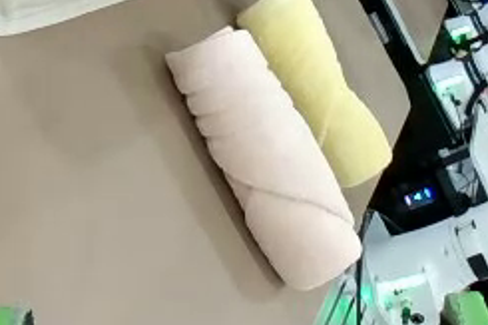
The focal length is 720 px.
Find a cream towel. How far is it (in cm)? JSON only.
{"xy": [259, 152], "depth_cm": 54.4}
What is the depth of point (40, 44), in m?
0.451
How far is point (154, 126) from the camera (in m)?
0.521
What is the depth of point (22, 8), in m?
0.415
